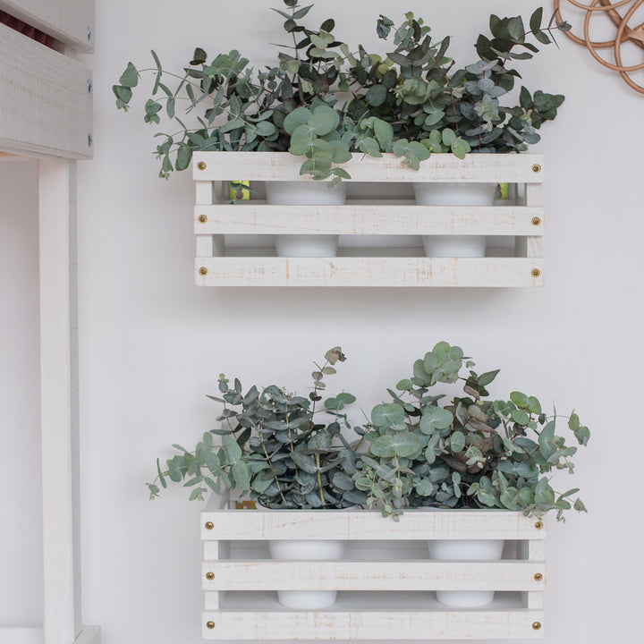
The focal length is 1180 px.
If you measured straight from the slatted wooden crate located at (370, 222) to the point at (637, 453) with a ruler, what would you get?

About 0.51 m, straight-line.

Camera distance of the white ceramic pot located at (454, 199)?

It's 1.51 m away.

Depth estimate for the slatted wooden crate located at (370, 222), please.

Somewhere near 1.48 m.

